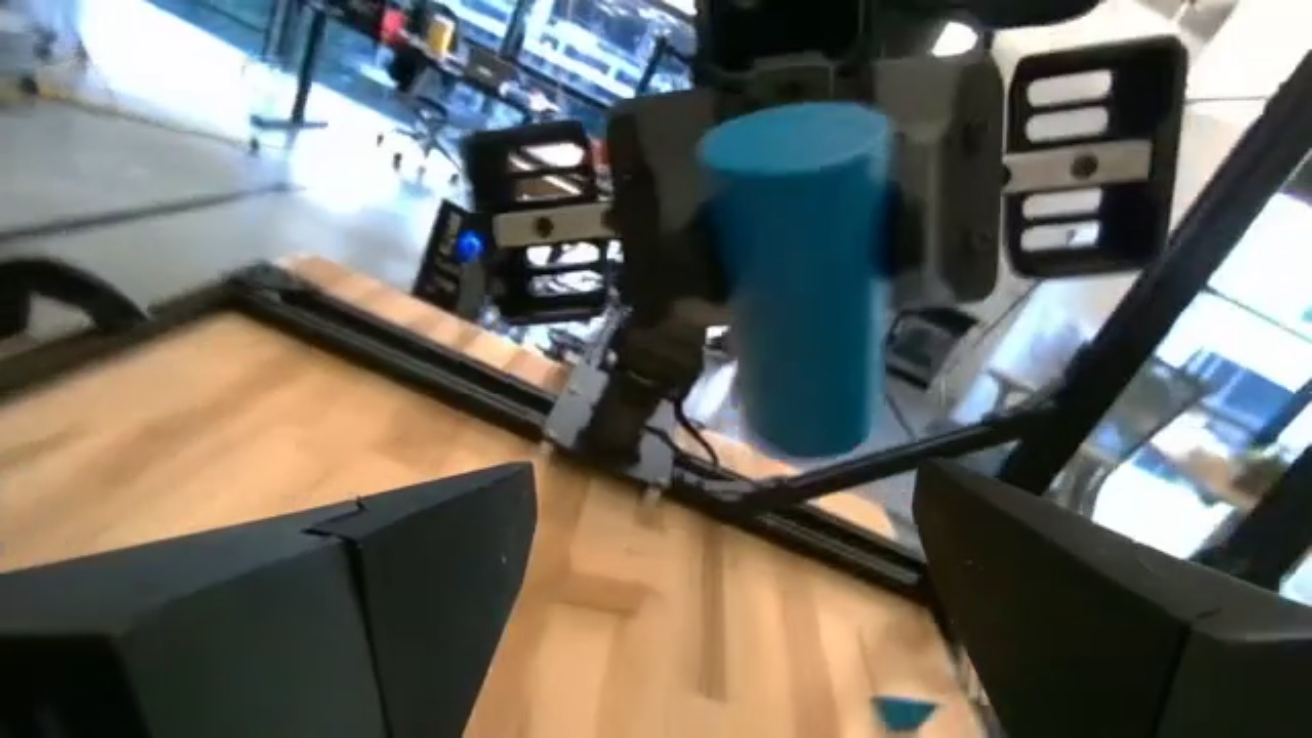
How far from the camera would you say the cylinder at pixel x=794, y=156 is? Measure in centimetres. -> 9.8cm.
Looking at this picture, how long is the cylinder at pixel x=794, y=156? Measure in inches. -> It measures roughly 2.4in.
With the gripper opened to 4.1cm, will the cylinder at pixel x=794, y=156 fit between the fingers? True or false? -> true
